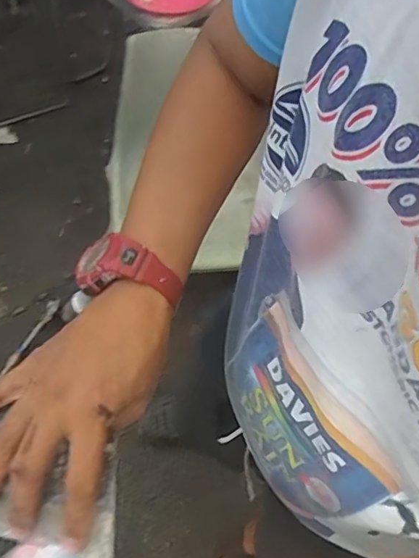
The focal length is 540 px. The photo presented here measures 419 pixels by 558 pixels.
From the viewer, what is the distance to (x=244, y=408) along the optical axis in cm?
47.9

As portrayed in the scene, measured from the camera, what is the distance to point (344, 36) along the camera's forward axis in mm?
288

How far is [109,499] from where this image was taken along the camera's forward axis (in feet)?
1.20

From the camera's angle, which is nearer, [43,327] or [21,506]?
[21,506]

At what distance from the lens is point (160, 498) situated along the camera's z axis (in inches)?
52.57

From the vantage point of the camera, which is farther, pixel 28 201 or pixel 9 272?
pixel 28 201

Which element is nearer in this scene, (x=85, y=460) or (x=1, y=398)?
(x=85, y=460)

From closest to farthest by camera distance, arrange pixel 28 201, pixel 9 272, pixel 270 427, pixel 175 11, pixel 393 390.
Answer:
pixel 393 390 < pixel 270 427 < pixel 175 11 < pixel 9 272 < pixel 28 201

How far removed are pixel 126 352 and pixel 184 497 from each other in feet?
3.62

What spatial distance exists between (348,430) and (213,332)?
0.43 metres

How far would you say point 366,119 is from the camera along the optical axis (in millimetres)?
276

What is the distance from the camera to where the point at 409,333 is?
27.4 cm

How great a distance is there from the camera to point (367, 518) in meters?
0.38

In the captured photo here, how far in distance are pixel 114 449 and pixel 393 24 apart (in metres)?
0.30

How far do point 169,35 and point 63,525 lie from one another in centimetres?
125.5

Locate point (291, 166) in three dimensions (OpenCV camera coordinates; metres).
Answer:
(0.053, -0.073, 0.352)

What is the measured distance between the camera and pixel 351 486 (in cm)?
37.8

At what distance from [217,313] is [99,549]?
1.502 ft

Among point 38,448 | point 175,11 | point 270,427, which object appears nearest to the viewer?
point 38,448

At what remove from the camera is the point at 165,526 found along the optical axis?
1335 mm

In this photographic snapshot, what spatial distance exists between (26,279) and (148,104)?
677 mm

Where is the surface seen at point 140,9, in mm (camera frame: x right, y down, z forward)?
(-176, -693, 1370)

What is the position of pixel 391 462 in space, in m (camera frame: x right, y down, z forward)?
(0.114, 0.115, 0.347)
